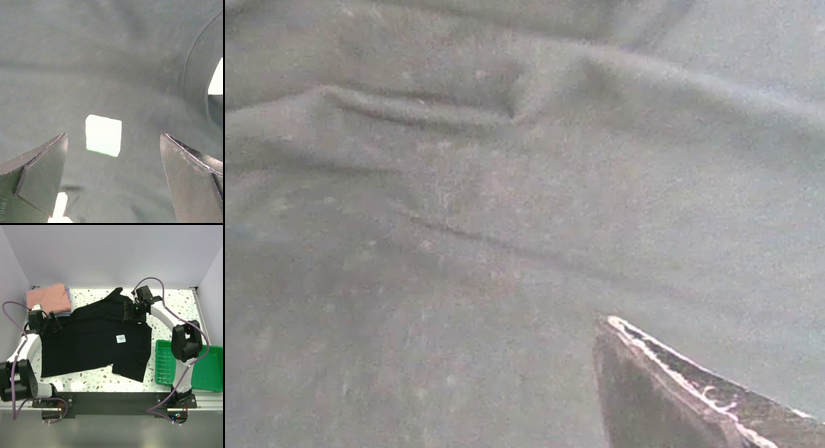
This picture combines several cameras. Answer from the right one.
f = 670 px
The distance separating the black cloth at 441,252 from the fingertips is 3.8 inches.
